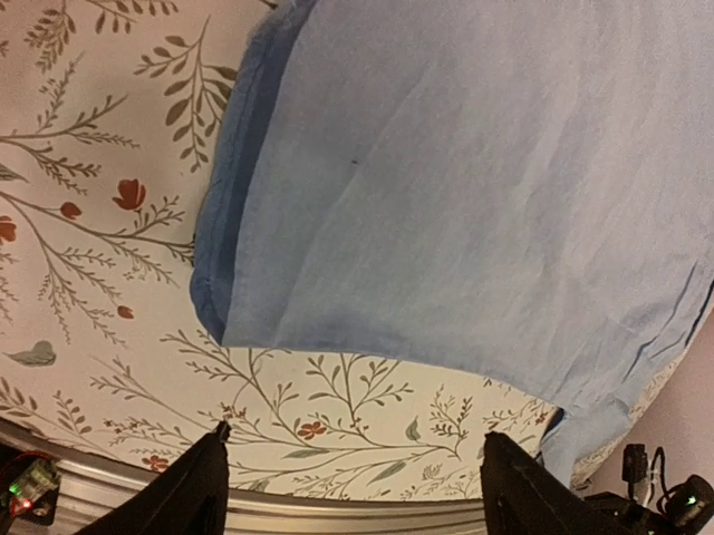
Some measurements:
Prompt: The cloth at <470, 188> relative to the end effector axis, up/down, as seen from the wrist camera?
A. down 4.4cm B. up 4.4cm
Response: B

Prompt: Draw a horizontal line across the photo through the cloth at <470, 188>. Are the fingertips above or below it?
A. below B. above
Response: A

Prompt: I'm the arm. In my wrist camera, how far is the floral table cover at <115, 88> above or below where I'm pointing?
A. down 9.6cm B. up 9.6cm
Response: B

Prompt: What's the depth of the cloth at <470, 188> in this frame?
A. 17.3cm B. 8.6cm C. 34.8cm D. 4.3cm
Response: A

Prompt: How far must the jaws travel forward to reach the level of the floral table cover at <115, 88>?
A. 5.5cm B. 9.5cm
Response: A

